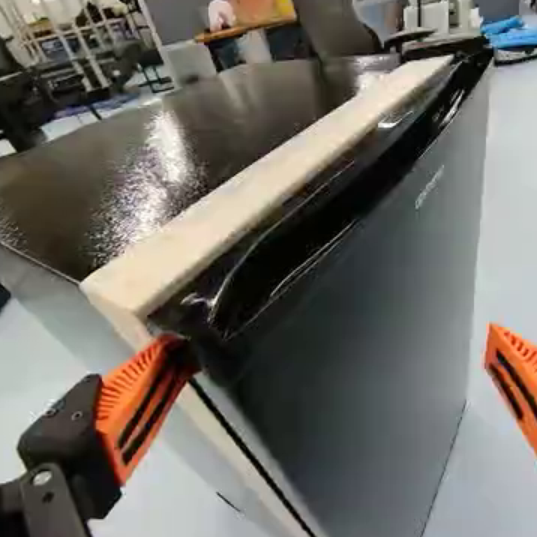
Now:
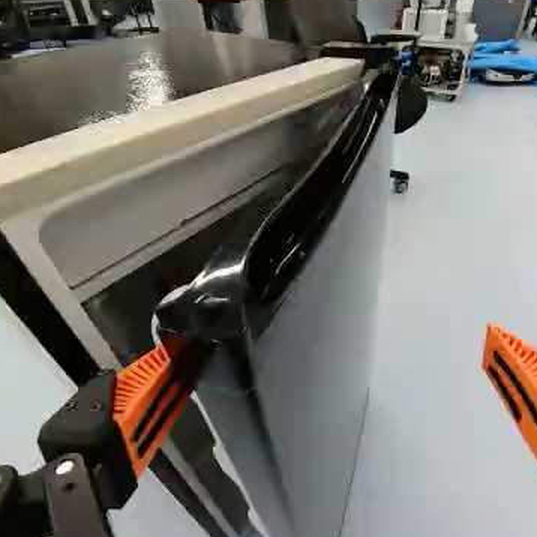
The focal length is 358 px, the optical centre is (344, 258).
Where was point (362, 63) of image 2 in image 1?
[451, 59]
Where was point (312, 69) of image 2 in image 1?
[414, 73]
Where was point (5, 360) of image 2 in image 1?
hidden
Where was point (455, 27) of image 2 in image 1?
[458, 16]
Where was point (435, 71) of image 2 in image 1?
hidden
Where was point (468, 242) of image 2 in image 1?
[527, 229]
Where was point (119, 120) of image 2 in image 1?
[263, 165]
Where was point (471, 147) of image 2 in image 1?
[501, 131]
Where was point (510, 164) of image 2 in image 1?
out of view
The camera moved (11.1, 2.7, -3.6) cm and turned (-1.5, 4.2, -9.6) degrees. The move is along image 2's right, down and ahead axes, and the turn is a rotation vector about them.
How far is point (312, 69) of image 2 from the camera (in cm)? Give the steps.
In image 1: (414, 73)
Lens distortion: small
Corrected for the turn = (414, 73) rotated by (1.5, -4.2, 9.6) degrees = (418, 76)
Parallax in x = 418 − 312 = 106 px
Pixels from centre = 418 − 344 = 74 px
Depth = (focal length × move right − pixels from centre × move ahead) / parallax = (358 × 11.1 − 74 × (-3.6)) / 106 = (3973.8 − (-266.4)) / 106 = 4240.2 / 106 = 40.0 cm
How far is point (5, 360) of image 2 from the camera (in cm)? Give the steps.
In image 1: hidden, so can't triangulate
Depth ≈ 97.5 cm
